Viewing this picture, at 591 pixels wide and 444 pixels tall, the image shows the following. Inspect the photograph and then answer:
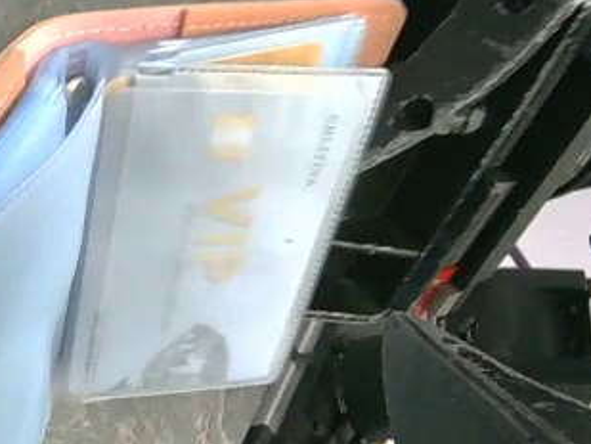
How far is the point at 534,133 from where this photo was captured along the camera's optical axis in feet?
0.72

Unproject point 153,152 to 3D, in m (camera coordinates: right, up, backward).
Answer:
(-0.023, 0.011, -0.129)

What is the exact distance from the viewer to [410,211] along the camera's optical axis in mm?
224

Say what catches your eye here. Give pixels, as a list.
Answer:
- pale card marked VIP (205, 230)

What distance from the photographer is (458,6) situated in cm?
19.6

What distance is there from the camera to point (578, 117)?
0.693 feet

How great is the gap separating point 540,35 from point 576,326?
27.7 cm

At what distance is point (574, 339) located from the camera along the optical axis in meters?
0.43

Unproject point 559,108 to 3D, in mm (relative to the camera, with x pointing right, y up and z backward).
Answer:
(63, 28, -214)

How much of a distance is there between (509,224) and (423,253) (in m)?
0.02

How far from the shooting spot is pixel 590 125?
0.700 ft

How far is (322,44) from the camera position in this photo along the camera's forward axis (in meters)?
0.16

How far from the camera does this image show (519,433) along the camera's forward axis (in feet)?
0.32

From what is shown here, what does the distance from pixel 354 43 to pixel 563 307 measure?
0.30 m
